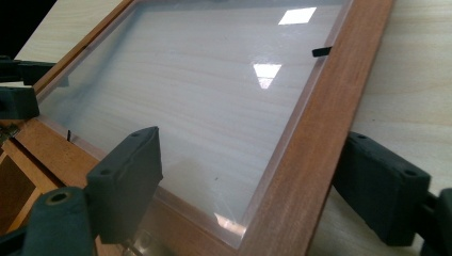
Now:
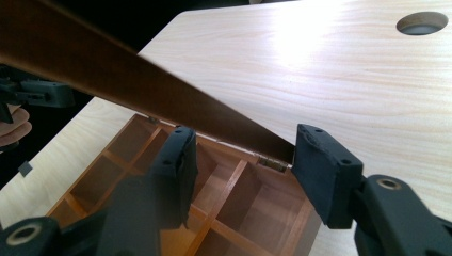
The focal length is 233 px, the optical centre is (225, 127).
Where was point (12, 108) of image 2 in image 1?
out of view
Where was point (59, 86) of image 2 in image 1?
moved
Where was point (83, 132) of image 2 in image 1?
out of view
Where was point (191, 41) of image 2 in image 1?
out of view
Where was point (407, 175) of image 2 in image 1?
out of view
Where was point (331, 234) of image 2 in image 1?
out of view
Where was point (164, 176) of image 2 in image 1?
on the gripper
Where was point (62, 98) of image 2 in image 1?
moved
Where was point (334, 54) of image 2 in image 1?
out of view
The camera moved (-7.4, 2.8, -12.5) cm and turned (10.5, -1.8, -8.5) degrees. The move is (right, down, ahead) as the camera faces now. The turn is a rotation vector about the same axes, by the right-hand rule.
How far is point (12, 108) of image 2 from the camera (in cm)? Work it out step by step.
Same point in image 1: out of view, so can't triangulate
Estimated depth ≈ 26.0 cm
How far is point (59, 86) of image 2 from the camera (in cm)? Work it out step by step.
Same point in image 1: it moved, so can't triangulate
Estimated depth ≈ 21.2 cm
